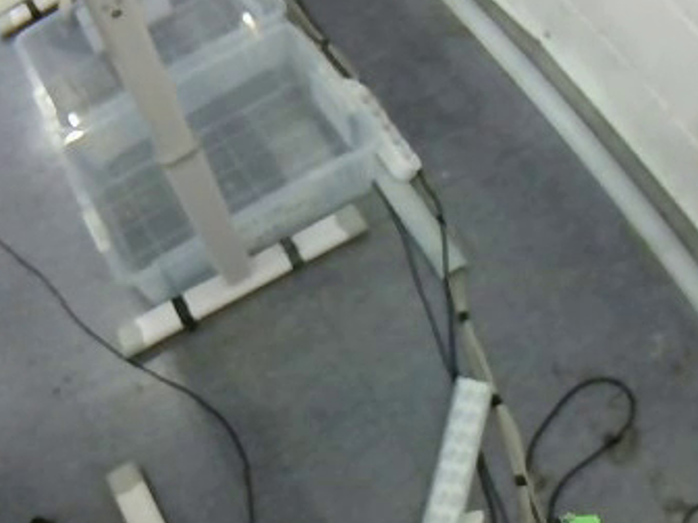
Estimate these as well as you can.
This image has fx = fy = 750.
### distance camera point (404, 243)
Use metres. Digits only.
1.39

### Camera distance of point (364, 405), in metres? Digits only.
1.27

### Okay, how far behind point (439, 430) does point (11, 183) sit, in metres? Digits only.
0.32

